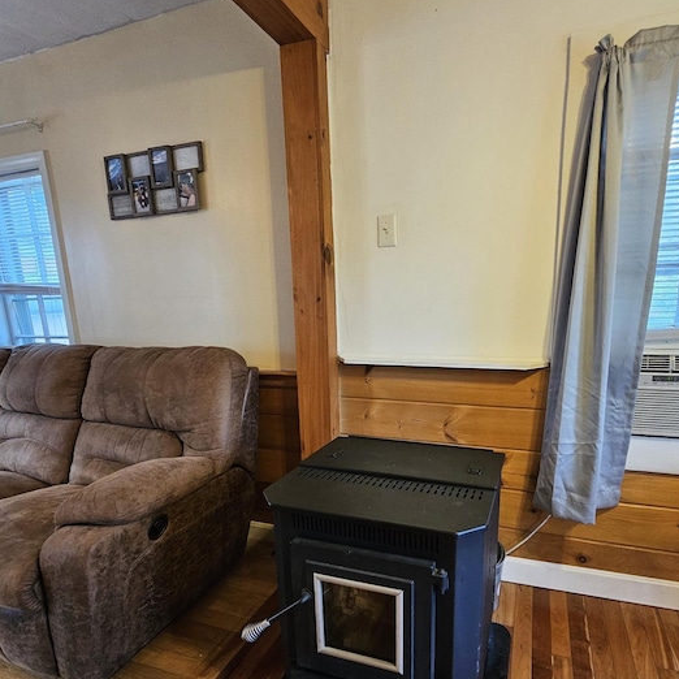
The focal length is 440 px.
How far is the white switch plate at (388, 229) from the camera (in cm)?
175.3
